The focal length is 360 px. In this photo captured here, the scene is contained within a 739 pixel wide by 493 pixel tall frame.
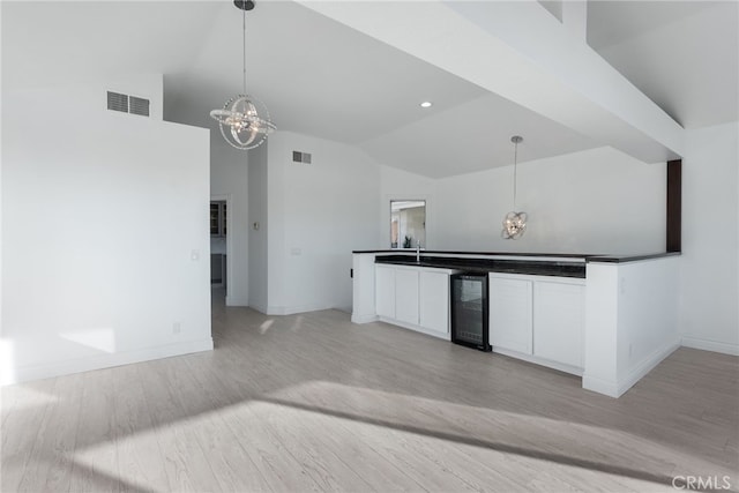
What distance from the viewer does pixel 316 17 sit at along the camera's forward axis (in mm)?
3062

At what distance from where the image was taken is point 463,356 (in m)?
3.99

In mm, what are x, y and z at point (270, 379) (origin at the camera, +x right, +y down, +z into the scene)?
(-915, 1231, 3346)

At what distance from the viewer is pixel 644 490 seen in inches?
74.0

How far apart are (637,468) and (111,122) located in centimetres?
505

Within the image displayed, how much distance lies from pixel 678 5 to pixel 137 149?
5.05 metres

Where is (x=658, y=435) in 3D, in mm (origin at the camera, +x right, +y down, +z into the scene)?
(1911, 1251, 2385)

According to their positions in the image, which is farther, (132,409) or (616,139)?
(616,139)

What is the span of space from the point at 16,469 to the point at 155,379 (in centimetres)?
130

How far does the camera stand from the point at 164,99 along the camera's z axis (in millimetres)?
4785

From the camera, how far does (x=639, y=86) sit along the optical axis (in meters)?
4.00

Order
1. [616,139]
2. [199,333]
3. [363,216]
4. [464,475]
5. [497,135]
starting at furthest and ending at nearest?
1. [363,216]
2. [497,135]
3. [199,333]
4. [616,139]
5. [464,475]

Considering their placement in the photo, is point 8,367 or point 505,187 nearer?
point 8,367

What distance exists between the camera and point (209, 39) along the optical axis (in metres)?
3.35

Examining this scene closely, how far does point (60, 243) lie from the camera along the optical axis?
11.1 feet

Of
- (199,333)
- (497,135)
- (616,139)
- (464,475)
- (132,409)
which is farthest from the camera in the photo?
(497,135)

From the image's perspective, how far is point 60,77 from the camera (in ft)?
10.7

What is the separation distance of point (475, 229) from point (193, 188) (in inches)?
197

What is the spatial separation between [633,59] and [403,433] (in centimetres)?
417

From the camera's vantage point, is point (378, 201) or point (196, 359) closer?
point (196, 359)

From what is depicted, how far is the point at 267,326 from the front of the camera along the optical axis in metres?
5.38

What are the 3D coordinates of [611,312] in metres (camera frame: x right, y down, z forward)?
(2.02, 0.55, 3.01)

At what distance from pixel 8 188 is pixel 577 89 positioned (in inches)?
181
